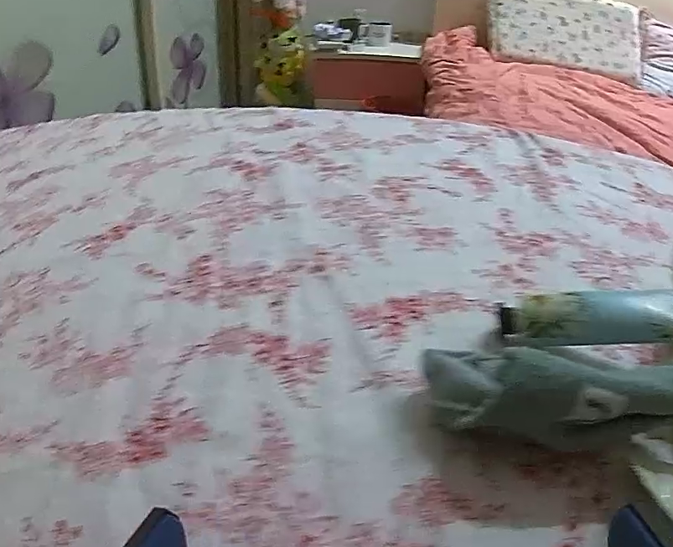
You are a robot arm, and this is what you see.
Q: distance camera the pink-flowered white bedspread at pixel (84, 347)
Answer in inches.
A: The depth is 8.7 inches.
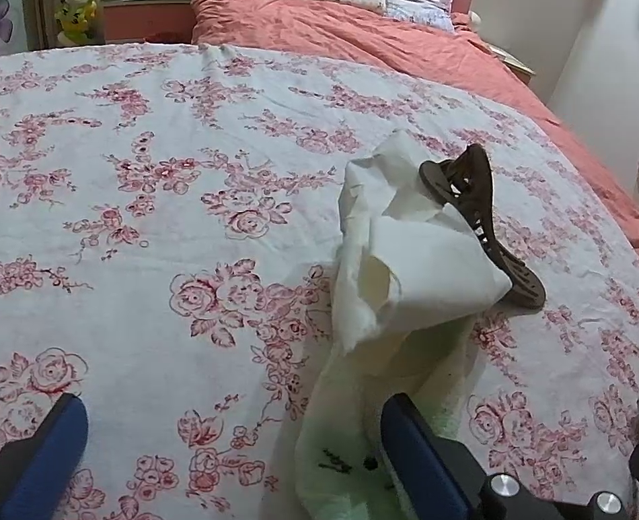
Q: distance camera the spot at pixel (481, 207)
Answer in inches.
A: The depth is 5.5 inches.
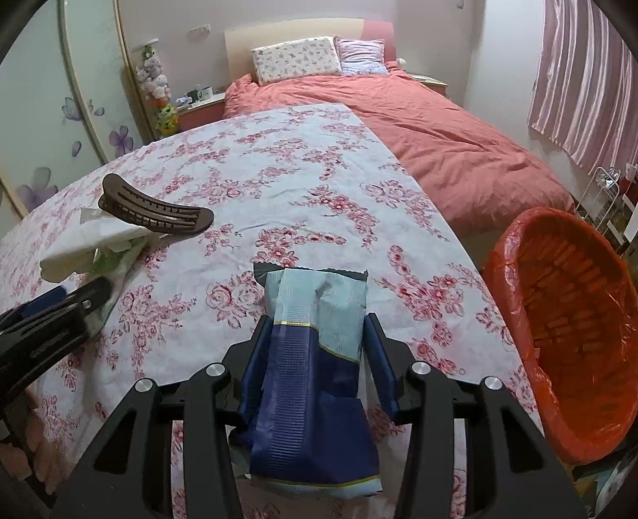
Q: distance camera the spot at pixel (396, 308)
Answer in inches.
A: The depth is 5.2 inches.
